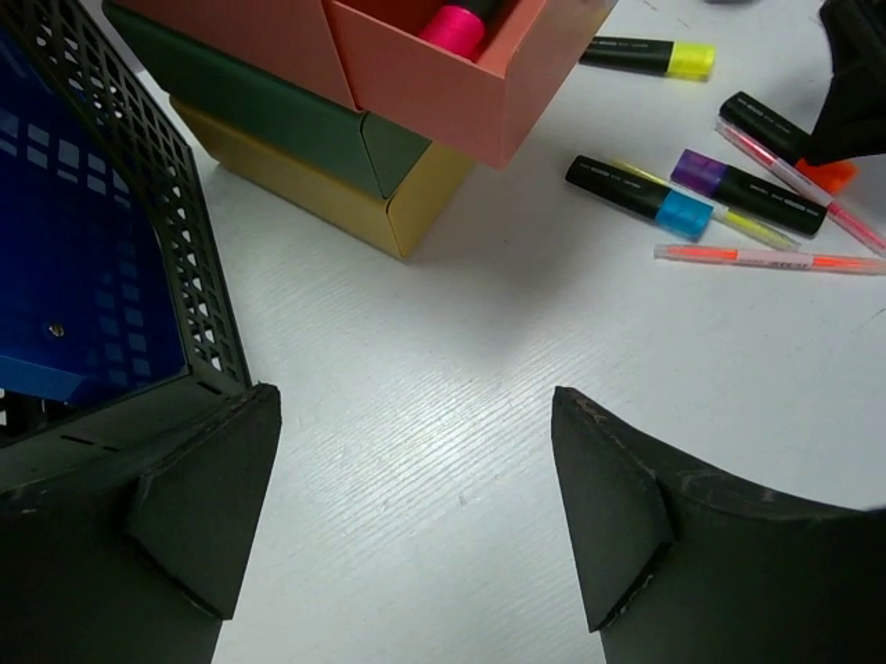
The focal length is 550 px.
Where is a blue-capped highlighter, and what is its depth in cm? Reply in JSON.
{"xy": [679, 213], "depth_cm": 38.1}
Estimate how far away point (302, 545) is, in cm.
34.3
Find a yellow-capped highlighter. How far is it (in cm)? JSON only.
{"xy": [647, 56], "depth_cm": 43.8}
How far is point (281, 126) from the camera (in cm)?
32.3
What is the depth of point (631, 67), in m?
0.448
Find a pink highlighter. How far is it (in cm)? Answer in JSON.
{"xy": [457, 28], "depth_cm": 26.1}
